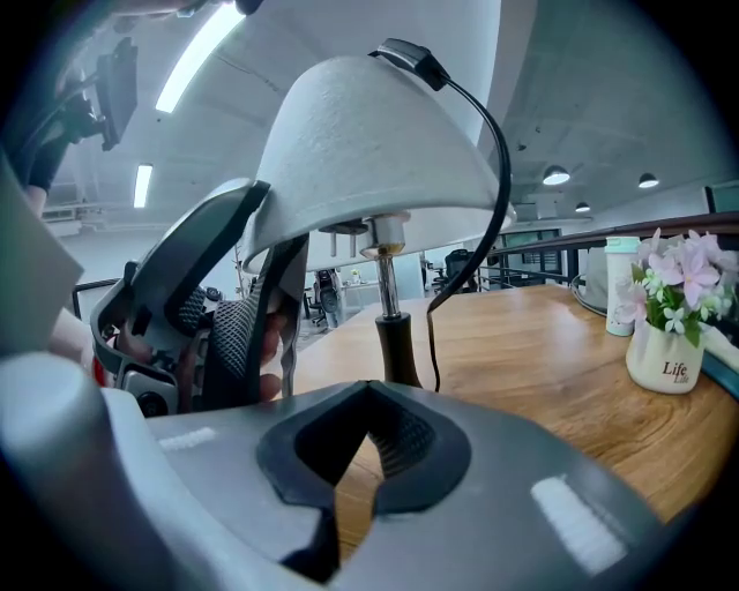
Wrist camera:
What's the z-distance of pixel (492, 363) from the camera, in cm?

25.7 centimetres

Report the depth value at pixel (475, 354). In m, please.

0.296 metres

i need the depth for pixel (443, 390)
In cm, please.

23.1 centimetres

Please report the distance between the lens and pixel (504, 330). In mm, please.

357 millimetres

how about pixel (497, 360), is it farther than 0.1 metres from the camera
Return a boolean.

true

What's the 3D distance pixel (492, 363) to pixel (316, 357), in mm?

386 millimetres

